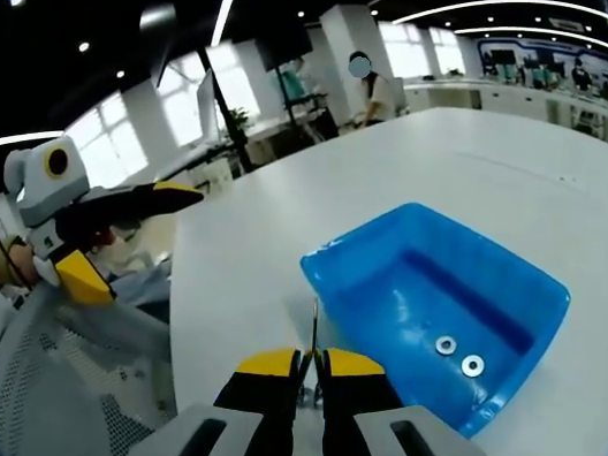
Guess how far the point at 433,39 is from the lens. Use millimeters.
Approximately 4003 millimeters.

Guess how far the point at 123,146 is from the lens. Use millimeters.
Approximately 3198 millimeters.

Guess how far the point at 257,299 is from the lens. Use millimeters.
Approximately 242 millimeters.

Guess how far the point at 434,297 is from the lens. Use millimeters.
Approximately 174 millimeters.

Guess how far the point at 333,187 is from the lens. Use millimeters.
Approximately 428 millimeters.

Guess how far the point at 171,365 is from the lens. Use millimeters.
Approximately 202 millimeters.

